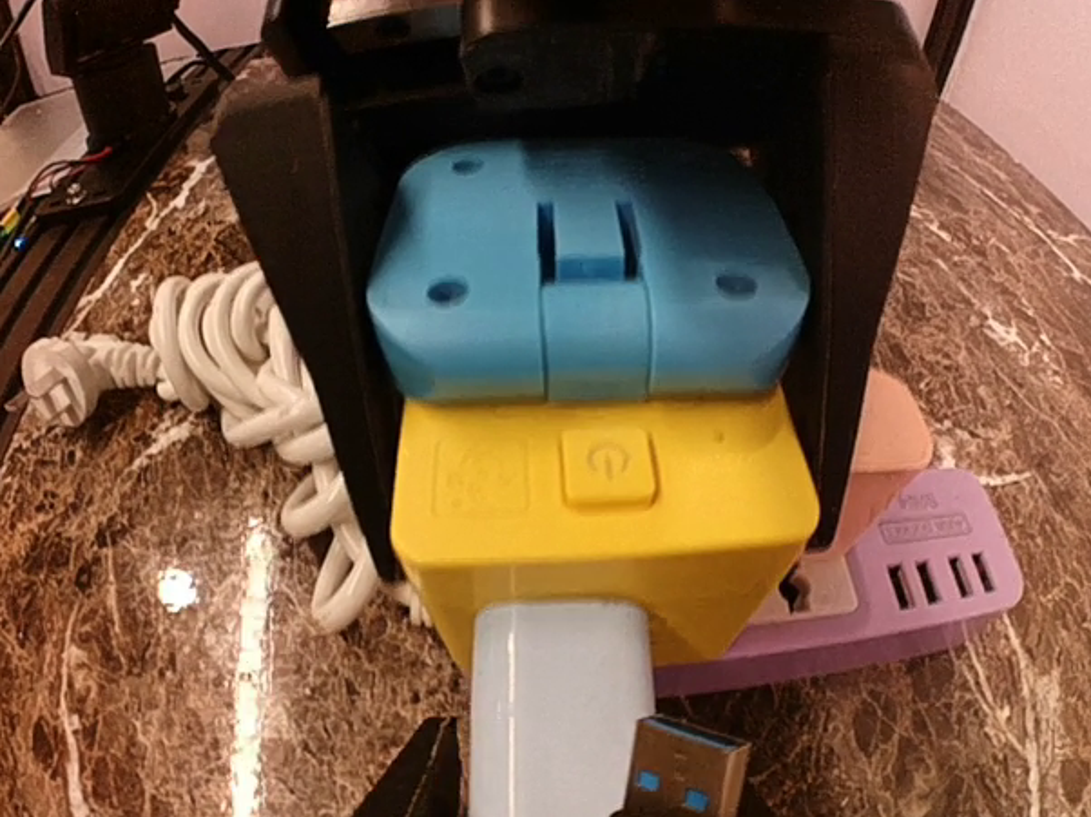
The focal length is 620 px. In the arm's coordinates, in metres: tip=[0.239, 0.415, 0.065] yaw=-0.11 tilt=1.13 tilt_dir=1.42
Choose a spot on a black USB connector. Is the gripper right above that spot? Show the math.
Black USB connector: at (685, 774)
Where the gripper would land: (565, 746)
Gap right in the image ≈ 0.008 m
Gap up in the image ≈ -0.011 m
Image right, in the arm's axes = (cos(yaw), sin(yaw)) = (cos(-0.11), sin(-0.11)) = (0.994, -0.110)
Image up, in the arm's axes = (-sin(yaw), cos(yaw)) = (0.110, 0.994)
Move = gap right · image right + gap up · image up = 0.008 · (0.994, -0.110) + (-0.011) · (0.110, 0.994) = (0.007, -0.012) m
Target = tip + move = (0.239, 0.415) + (0.007, -0.012) = (0.246, 0.403) m
Length of the move = √(0.007² + (-0.012)²) = 0.014 m
Lined up (within 0.02 m)? 0.014 < 0.02, so yes
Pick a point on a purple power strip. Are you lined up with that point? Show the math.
Purple power strip: at (936, 573)
Where the gripper would land: (565, 746)
Gap right in the image ≈ 0.102 m
Gap up in the image ≈ 0.042 m
Image right, in the arm's axes = (cos(yaw), sin(yaw)) = (cos(-0.11), sin(-0.11)) = (0.994, -0.110)
Image up, in the arm's axes = (-sin(yaw), cos(yaw)) = (0.110, 0.994)
Move = gap right · image right + gap up · image up = 0.102 · (0.994, -0.110) + 0.042 · (0.110, 0.994) = (0.106, 0.031) m
Target = tip + move = (0.239, 0.415) + (0.106, 0.031) = (0.345, 0.446) m
Length of the move = √(0.106² + 0.031²) = 0.110 m
Lined up (within 0.02 m)? 0.110 ≥ 0.02, so no
